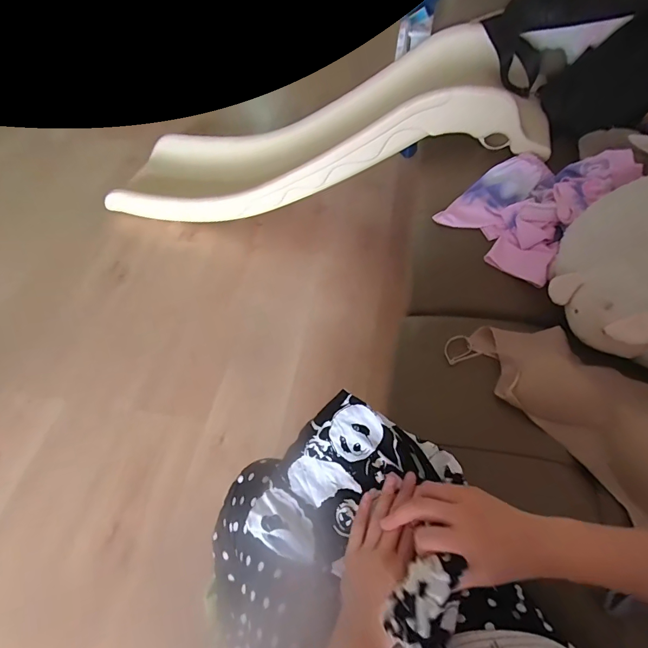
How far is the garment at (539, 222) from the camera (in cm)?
81.0
